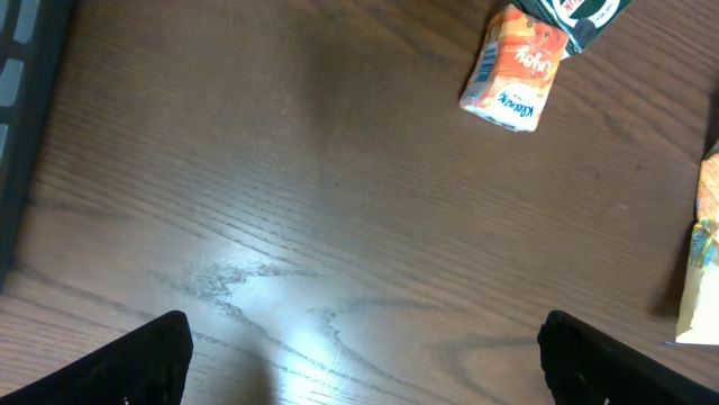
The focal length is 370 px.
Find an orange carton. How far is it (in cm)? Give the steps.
Pixel: (506, 95)
Endpoints: (479, 55), (552, 82)
Apparent size = sqrt((552 - 479)^2 + (82 - 55)^2) = 78 px
Actual size: about 5.4 cm
Depth = focal length * actual size / apparent size = 370 * 5.4 / 78 = 25.6 cm
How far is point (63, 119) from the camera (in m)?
0.24
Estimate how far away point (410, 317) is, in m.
0.30
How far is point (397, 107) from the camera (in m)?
0.27
